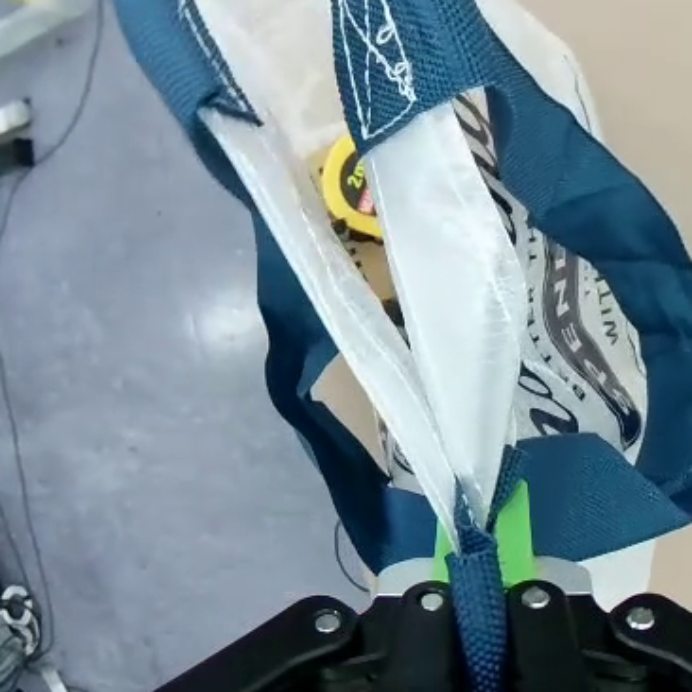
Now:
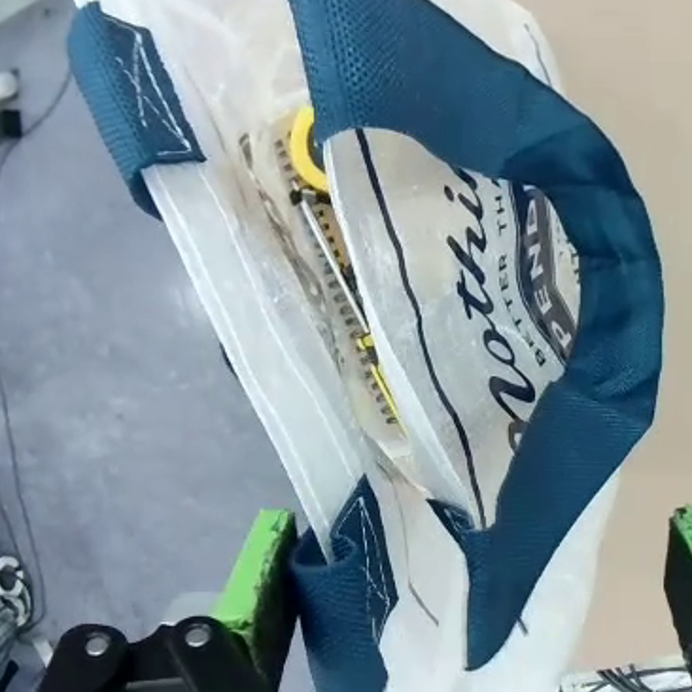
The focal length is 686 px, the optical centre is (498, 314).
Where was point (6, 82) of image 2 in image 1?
[18, 110]
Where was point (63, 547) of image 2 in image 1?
[73, 578]
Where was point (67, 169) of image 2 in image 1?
[80, 199]
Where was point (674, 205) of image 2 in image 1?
out of view
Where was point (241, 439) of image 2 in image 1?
[254, 473]
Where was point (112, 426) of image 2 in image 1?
[124, 458]
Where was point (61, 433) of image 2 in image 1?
[72, 464]
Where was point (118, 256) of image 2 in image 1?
[131, 287]
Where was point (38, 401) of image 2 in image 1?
[49, 432]
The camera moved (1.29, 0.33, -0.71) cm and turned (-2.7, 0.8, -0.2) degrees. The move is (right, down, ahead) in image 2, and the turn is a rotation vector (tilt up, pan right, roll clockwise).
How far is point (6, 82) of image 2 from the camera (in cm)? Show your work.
Same point in image 1: (18, 110)
Lens distortion: too large to triangulate
Depth ≈ 120.4 cm
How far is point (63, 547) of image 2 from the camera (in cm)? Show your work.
Same point in image 1: (73, 578)
Lens distortion: too large to triangulate
Depth ≈ 146.7 cm
